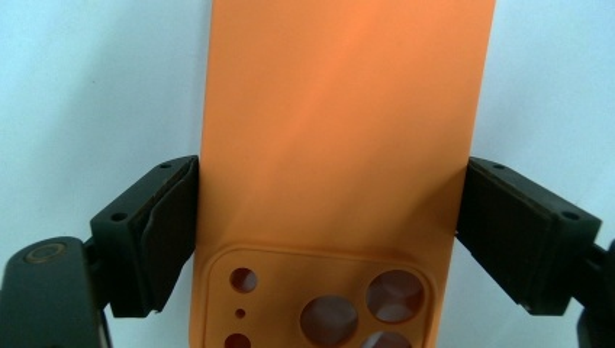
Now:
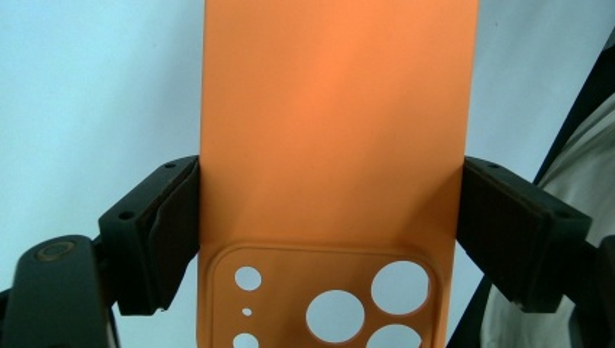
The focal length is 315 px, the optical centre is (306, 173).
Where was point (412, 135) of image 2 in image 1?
moved
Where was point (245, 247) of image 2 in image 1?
moved
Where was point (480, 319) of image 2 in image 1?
out of view
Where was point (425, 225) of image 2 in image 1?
moved
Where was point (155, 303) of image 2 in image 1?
on the gripper
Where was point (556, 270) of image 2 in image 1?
on the gripper
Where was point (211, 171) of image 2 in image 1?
moved
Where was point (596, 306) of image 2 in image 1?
on the gripper
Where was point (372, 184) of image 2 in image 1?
moved
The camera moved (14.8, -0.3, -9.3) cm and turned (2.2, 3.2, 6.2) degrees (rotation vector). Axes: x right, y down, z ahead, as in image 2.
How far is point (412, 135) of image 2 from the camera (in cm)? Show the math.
Same point in image 1: it moved, so can't triangulate
Depth ≈ 8.2 cm
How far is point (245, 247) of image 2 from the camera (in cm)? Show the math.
Same point in image 1: it moved, so can't triangulate
Depth ≈ 8.3 cm
